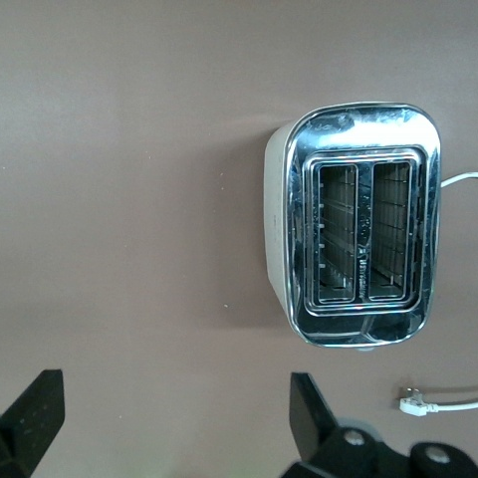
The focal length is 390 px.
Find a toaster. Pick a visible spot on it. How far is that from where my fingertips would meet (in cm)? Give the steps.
Where the fingertips would meet: pixel (180, 381), depth ~ 16.4 cm
Toaster: pixel (353, 240), depth ~ 38.5 cm
Ahead = object depth - fingertip depth = 38.5 - 16.4 = 22.1 cm
Right of the fingertips ~ 15.8 cm
Down from the fingertips ~ -6.0 cm
Distance = sqrt(ahead**2 + right**2 + down**2) = sqrt(22.1**2 + 15.8**2 + (-6.0)**2) = 27.8 cm
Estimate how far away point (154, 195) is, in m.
0.55
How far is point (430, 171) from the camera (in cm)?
36.6
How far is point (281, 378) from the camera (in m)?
0.61
